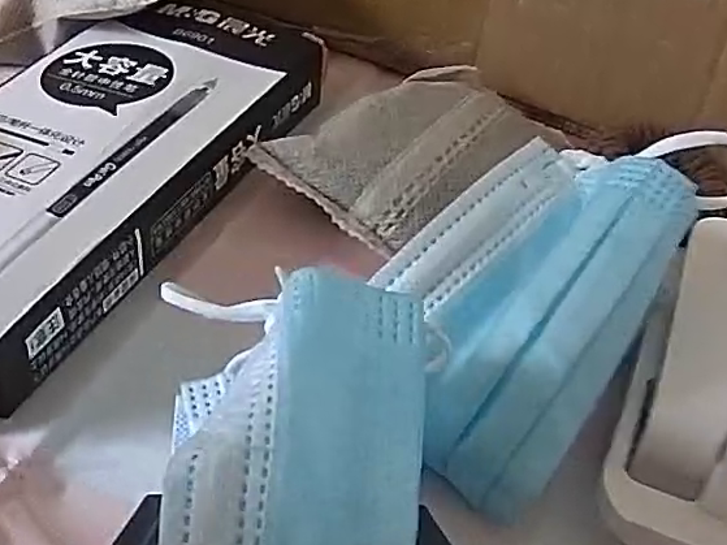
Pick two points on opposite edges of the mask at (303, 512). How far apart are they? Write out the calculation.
Real size ≈ 3.2 cm
Edges: (162, 508), (418, 516)
Size in pixels = √((418 - 162)² + (516 - 508)²) = 256 px
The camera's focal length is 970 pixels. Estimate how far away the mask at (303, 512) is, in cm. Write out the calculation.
Distance = focal length · real size / size in pixels = 970 · 3.2 / 256 = 12.1 cm
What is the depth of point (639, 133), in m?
0.275
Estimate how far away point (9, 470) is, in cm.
18.4
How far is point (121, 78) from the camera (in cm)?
25.6
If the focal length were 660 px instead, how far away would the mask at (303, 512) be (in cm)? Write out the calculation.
Distance = focal length · real size / size in pixels = 660 · 3.2 / 256 = 8.2 cm
